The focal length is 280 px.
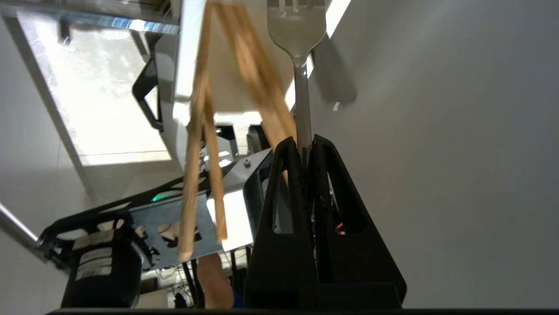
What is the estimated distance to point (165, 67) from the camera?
59.7cm

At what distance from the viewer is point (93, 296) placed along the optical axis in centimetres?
32.8

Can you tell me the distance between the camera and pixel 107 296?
333 mm

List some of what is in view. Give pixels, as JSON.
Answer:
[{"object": "silver fork", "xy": [296, 39]}]
